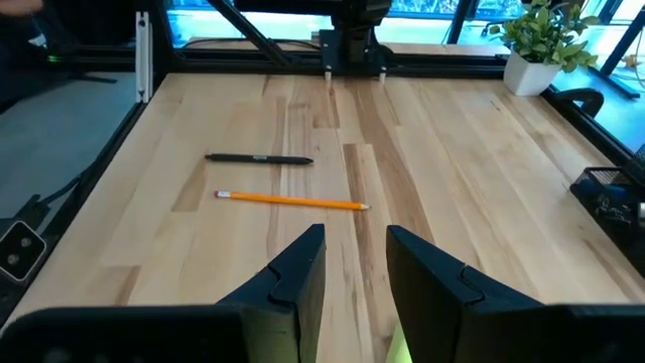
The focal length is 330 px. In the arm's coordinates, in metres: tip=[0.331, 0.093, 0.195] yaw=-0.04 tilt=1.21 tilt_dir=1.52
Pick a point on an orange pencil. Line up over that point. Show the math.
Orange pencil: pixel (252, 197)
Spot straight below the gripper: below the picture
Gap right in the picture ≈ -0.097 m
Gap up in the picture ≈ 0.216 m
Picture right, in the arm's axes = (cos(yaw), sin(yaw)) = (cos(-0.04), sin(-0.04)) = (0.999, -0.040)
Picture up, in the arm's axes = (-sin(yaw), cos(yaw)) = (0.040, 0.999)
Move = gap right * picture right + gap up * picture up = -0.097 * (0.999, -0.040) + 0.216 * (0.040, 0.999) = (-0.088, 0.220) m
Goal = tip + move = (0.331, 0.093) + (-0.088, 0.220) = (0.243, 0.313) m
Distance to move = sqrt((-0.088)^2 + 0.220^2) = 0.237 m
Lined up before moving (within 0.02 m)? 0.237 >= 0.02, so no
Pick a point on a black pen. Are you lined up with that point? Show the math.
Black pen: pixel (229, 157)
Spot straight below the gripper: below the picture
Gap right in the picture ≈ -0.140 m
Gap up in the picture ≈ 0.286 m
Picture right, in the arm's axes = (cos(yaw), sin(yaw)) = (cos(-0.04), sin(-0.04)) = (0.999, -0.040)
Picture up, in the arm's axes = (-sin(yaw), cos(yaw)) = (0.040, 0.999)
Move = gap right * picture right + gap up * picture up = -0.140 * (0.999, -0.040) + 0.286 * (0.040, 0.999) = (-0.128, 0.291) m
Goal = tip + move = (0.331, 0.093) + (-0.128, 0.291) = (0.203, 0.384) m
Distance to move = sqrt((-0.128)^2 + 0.291^2) = 0.318 m
Lined up (within 0.02 m)? 0.318 >= 0.02, so no
